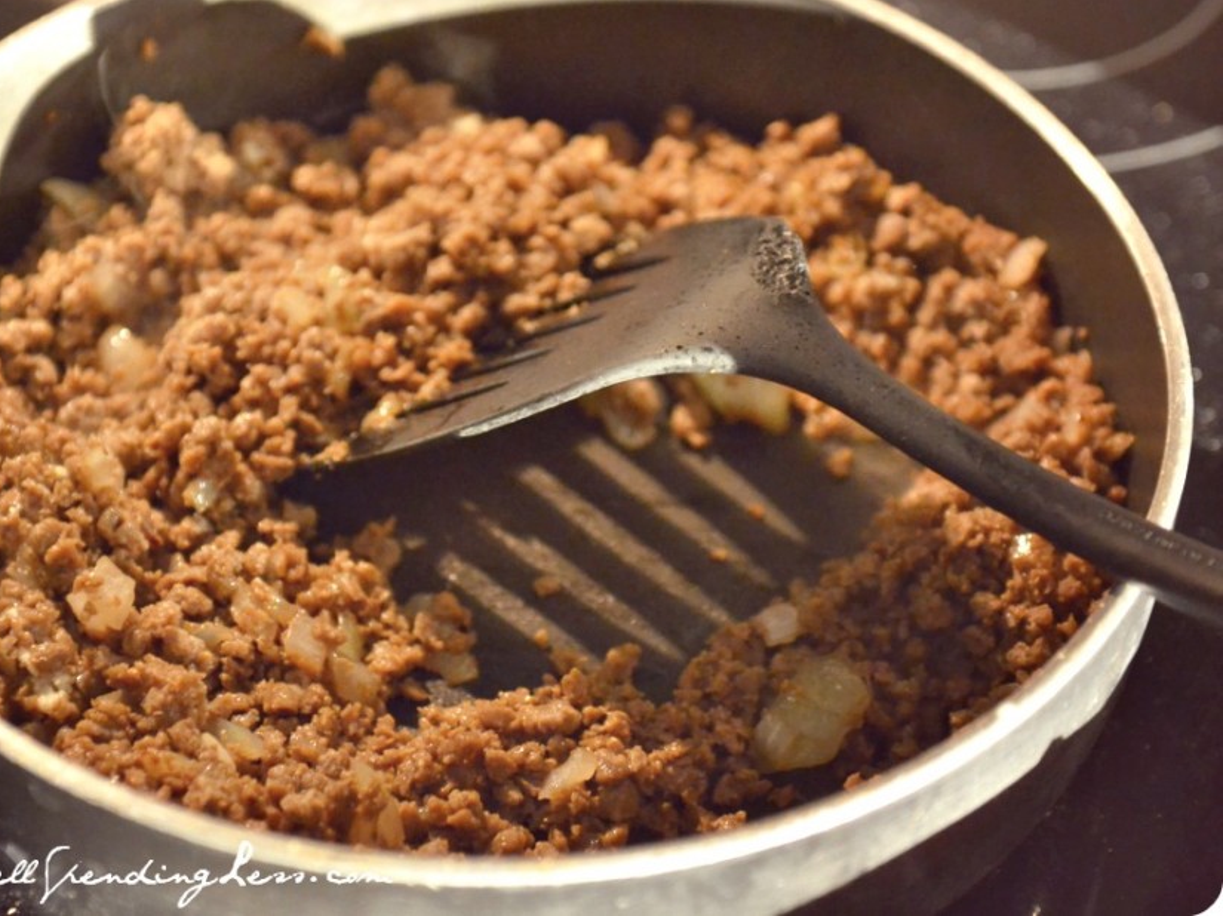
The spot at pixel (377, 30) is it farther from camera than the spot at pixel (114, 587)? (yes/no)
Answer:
Yes.
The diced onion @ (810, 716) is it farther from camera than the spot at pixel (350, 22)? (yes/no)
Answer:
No.
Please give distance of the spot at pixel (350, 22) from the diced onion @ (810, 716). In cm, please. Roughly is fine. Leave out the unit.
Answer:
18
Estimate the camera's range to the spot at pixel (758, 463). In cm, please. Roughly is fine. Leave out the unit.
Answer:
43
